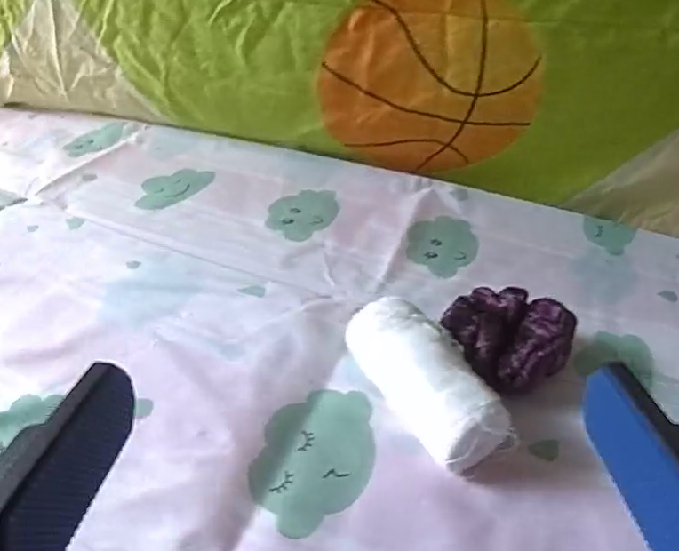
distance camera to pixel column 577, row 259 ... 326 millimetres
camera-to-pixel column 483, row 277 distance ... 305 millimetres
distance camera to pixel column 515, row 0 ... 278 millimetres
camera depth of pixel column 368, row 38 ... 321 millimetres
camera depth of pixel column 27, row 31 ... 396 millimetres
depth of pixel column 66, row 320 ... 243 millimetres
